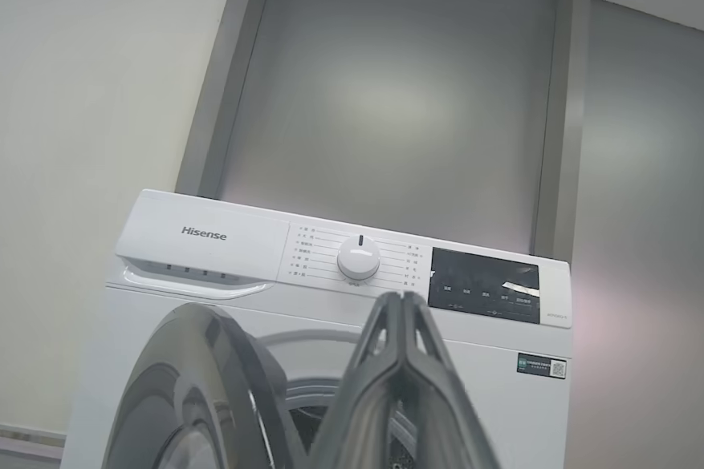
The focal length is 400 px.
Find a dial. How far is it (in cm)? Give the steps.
Position in the image: (359, 259)
Edges: (338, 265), (379, 251)
Apparent size = sqrt((379 - 338)^2 + (265 - 251)^2) = 43 px
Actual size: about 5.3 cm
Depth = focal length * actual size / apparent size = 400 * 5.3 / 43 = 49.3 cm
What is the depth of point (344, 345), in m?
0.474
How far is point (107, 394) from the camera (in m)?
0.424
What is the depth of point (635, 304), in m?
1.518
